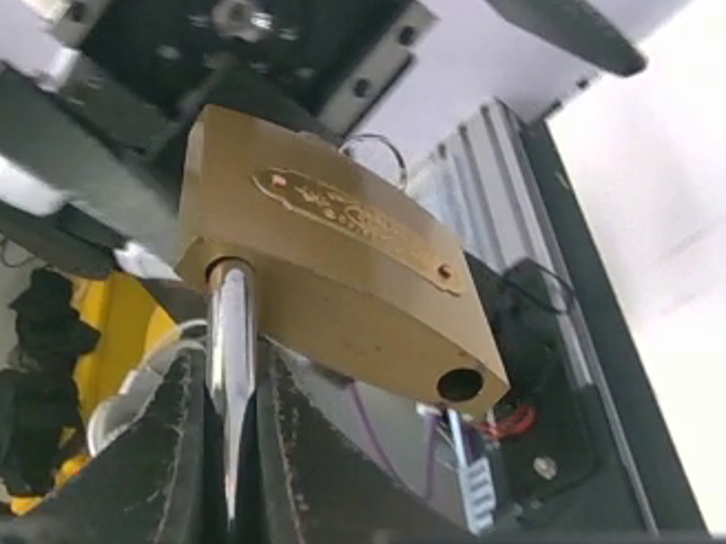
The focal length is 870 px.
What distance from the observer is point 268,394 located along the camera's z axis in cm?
11.5

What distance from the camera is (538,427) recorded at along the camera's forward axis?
25.22 inches

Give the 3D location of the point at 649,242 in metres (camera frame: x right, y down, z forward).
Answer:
(0.203, -0.022, 0.653)

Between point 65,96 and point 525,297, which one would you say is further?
point 525,297

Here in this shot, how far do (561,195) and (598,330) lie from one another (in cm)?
14.2

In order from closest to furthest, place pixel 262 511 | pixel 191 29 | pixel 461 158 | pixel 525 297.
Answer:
pixel 262 511 → pixel 191 29 → pixel 525 297 → pixel 461 158

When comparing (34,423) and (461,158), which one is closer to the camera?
(461,158)

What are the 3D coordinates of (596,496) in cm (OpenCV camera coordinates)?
(14.9, 14.5, 58.6)

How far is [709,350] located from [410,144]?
422 millimetres

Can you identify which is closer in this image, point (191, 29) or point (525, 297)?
point (191, 29)

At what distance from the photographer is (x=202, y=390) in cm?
11.6

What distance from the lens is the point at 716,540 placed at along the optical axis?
3.6cm

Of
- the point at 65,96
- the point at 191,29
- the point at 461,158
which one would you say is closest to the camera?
the point at 65,96

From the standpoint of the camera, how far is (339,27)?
251 mm

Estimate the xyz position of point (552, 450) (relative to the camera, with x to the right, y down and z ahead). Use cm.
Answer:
(12.9, 12.3, 62.4)

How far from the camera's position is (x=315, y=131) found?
0.253 m

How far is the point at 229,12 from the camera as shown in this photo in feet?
0.795

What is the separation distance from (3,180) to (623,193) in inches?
18.05

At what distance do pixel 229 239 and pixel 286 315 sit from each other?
0.019 meters

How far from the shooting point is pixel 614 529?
565 mm

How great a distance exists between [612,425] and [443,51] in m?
0.397

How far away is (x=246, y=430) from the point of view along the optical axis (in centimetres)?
10.8

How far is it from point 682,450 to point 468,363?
0.445m
